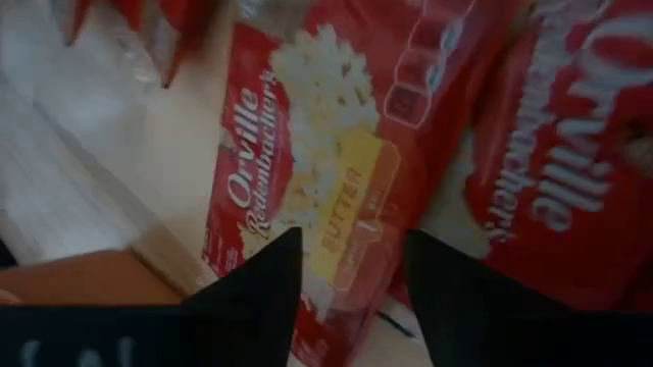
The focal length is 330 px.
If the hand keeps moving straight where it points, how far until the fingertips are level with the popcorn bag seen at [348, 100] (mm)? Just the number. 20
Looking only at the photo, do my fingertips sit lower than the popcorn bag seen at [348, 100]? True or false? true
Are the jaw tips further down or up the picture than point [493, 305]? up
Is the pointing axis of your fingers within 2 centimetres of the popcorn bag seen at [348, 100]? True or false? false
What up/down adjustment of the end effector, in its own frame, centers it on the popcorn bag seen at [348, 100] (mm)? up: 45
